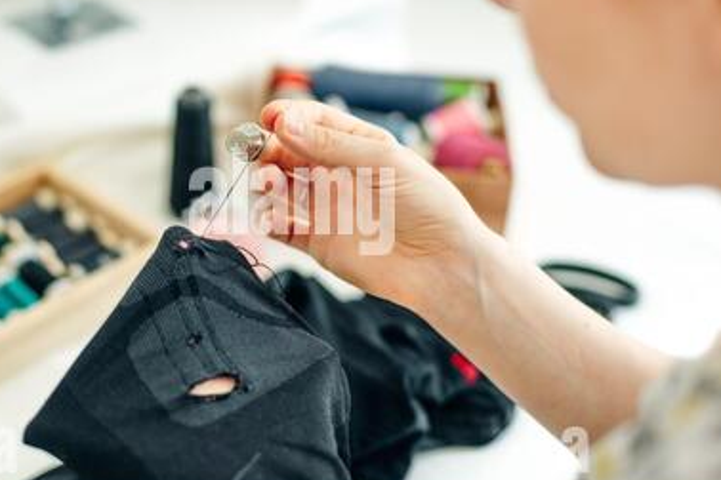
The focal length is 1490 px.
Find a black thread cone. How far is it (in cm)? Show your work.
Pixel: (189, 147)
Opposite edges: (182, 214), (197, 90)
Size in pixels = sqrt((197 - 182)^2 + (214 - 90)^2) = 125 px
Real size: about 10.1 cm
Distance from the camera = focal length * real size / size in pixels = 1490 * 10.1 / 125 = 120.4 cm
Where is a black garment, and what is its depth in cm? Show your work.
Pixel: (182, 353)
Opposite edges: (52, 395), (346, 383)
Size in pixels = sqrt((346 - 52)^2 + (395 - 383)^2) = 294 px
Real size: about 17.3 cm
Distance from the camera = focal length * real size / size in pixels = 1490 * 17.3 / 294 = 87.7 cm
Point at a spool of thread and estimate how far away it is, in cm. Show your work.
Pixel: (386, 90)
Opposite edges: (311, 80), (460, 96)
Size in pixels = sqrt((460 - 311)^2 + (96 - 80)^2) = 150 px
Real size: about 13.0 cm
Distance from the camera = focal length * real size / size in pixels = 1490 * 13.0 / 150 = 129.1 cm
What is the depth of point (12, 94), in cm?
127.3
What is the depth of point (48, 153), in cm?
126.4
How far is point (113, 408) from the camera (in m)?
0.869
